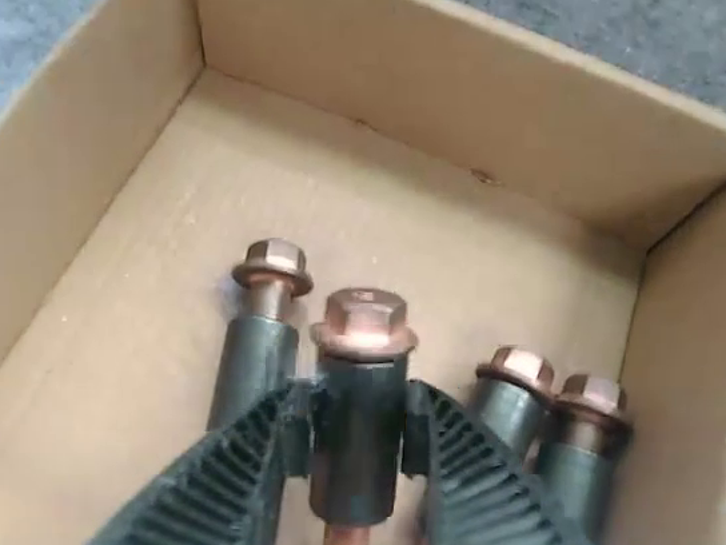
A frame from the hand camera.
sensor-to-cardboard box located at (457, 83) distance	15.8 cm
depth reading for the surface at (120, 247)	16.2 cm
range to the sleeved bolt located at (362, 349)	10.5 cm
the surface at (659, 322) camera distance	15.7 cm
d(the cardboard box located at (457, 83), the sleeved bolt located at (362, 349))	8.6 cm
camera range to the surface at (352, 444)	11.0 cm
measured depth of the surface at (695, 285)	14.8 cm
